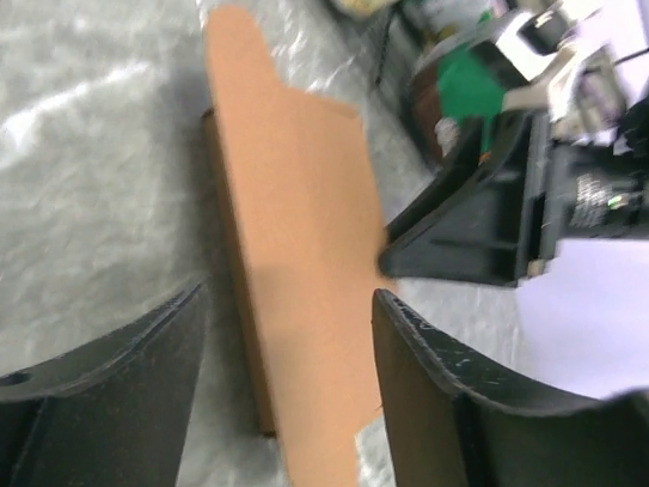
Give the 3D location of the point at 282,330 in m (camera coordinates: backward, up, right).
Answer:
(-0.201, -0.038, -0.018)

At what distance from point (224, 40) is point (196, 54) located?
0.240 feet

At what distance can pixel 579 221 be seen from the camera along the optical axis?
0.922ft

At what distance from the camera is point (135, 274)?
0.207m

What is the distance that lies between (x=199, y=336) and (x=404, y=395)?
0.216ft

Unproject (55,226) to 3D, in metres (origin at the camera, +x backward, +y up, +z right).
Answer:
(-0.182, 0.007, -0.108)

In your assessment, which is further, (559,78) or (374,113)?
(374,113)

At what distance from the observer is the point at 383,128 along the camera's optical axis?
46.7cm

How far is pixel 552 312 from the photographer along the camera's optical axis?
2.497 feet

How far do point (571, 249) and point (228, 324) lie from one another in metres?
0.660

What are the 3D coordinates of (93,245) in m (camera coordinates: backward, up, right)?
(-0.194, -0.001, -0.098)

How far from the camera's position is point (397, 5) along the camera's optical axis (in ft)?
1.843

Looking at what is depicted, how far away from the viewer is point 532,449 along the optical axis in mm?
49

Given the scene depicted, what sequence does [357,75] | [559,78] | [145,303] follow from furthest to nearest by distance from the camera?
[357,75] > [559,78] > [145,303]

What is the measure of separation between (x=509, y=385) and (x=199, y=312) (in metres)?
0.089

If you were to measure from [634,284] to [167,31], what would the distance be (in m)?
0.723

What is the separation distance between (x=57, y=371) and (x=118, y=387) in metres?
0.011

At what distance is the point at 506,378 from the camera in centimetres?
8.1

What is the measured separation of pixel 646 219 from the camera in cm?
28.3

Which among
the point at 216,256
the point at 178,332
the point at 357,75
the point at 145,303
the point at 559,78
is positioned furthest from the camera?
the point at 357,75

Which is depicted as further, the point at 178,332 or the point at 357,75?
the point at 357,75

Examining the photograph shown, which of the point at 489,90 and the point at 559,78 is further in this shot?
the point at 489,90

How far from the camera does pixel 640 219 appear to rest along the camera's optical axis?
11.15 inches
